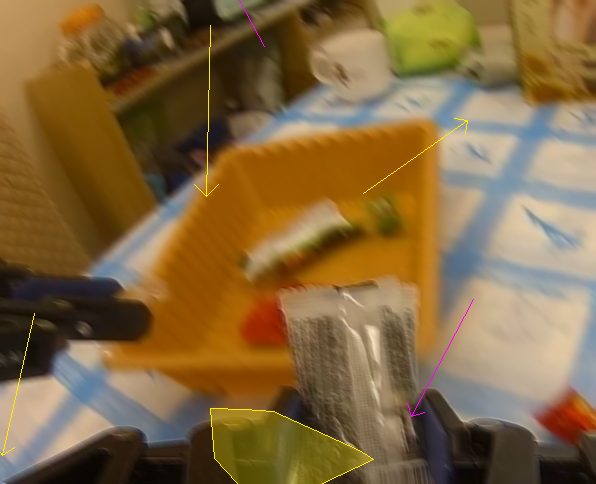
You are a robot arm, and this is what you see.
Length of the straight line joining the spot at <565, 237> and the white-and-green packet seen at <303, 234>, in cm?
About 21.4 cm.
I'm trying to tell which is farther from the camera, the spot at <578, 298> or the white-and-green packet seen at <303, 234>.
The white-and-green packet seen at <303, 234>.
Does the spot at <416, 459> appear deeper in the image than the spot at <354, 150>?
No.
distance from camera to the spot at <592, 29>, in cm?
About 45.8 cm.
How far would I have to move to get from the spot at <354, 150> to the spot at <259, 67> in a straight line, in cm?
About 99.3 cm.
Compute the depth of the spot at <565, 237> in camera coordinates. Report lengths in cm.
About 36.0 cm.
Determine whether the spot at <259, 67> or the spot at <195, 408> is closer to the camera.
The spot at <195, 408>.
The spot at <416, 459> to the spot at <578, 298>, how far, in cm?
About 24.7 cm.
